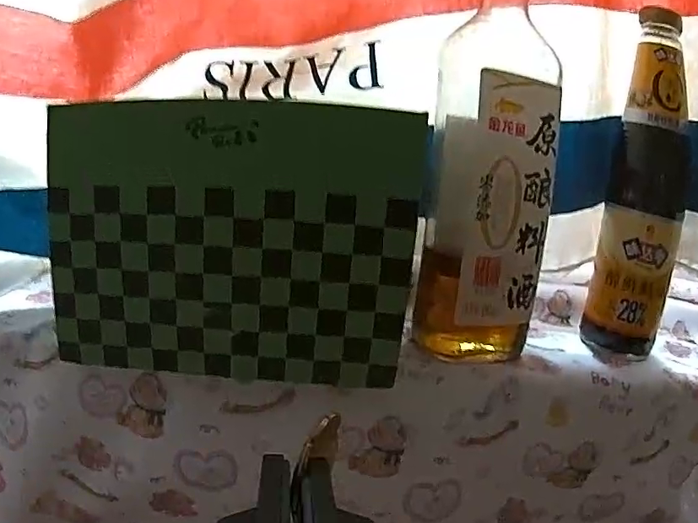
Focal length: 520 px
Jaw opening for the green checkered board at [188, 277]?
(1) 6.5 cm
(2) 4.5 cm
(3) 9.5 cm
3
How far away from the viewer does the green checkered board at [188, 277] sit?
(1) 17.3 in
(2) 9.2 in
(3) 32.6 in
2
